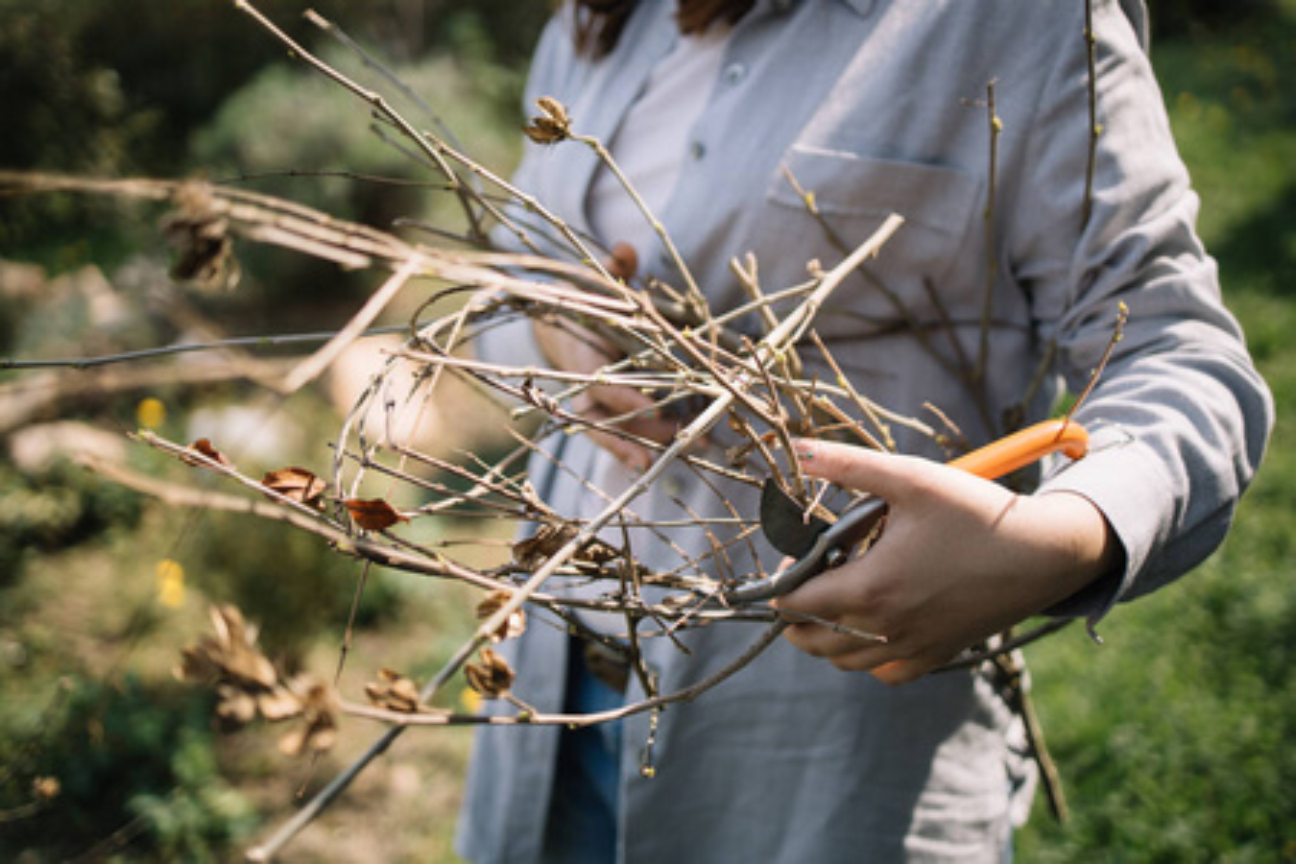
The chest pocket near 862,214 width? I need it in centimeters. 13.4 centimeters
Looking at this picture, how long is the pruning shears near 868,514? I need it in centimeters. 18.7 centimeters
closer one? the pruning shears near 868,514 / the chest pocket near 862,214 the pruning shears
